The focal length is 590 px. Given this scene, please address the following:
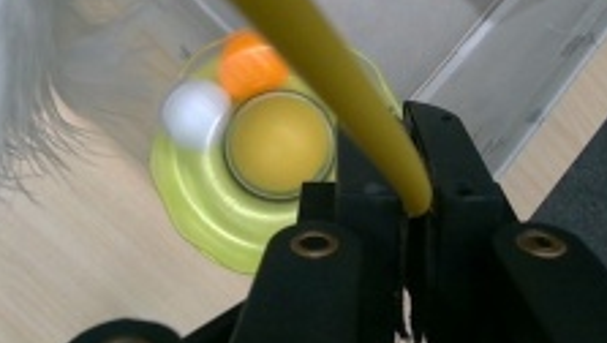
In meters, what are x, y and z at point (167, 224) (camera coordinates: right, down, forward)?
(-0.105, 0.040, 0.475)

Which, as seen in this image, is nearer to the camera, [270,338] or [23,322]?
[270,338]

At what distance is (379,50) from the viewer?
0.50m

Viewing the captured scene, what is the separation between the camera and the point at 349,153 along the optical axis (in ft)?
0.31

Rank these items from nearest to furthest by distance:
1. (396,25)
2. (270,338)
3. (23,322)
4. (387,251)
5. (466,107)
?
(270,338), (387,251), (466,107), (23,322), (396,25)

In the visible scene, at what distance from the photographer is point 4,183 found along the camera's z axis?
1.460 feet

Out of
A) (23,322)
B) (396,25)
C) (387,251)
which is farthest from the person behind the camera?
(396,25)

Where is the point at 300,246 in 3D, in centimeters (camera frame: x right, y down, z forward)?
(0.0, 0.9, 7.6)

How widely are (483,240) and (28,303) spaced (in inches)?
17.68

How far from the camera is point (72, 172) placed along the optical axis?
0.46 meters

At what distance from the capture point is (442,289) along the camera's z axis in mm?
81

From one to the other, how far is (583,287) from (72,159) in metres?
0.45

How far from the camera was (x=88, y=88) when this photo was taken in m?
0.46

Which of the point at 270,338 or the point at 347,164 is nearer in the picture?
the point at 270,338

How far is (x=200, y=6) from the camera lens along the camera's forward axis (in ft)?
1.53

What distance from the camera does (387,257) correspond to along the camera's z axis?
0.08m

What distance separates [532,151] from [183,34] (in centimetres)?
32.8

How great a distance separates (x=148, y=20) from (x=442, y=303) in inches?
16.81

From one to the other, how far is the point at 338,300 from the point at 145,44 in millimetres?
434

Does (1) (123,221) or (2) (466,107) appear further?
(1) (123,221)

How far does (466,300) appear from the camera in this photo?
81mm

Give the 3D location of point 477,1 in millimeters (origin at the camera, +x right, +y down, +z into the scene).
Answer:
(158, -154, 515)

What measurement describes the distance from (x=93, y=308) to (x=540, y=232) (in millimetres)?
446
